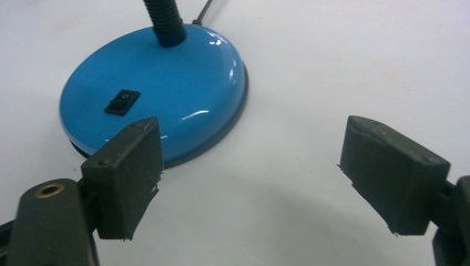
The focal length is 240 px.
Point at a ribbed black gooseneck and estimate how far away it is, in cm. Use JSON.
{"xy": [164, 21], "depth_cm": 17.9}
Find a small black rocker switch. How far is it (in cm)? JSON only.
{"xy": [121, 103], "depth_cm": 15.8}
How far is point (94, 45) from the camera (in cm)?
24.7
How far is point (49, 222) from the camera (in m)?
0.053
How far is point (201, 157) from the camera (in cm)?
15.7
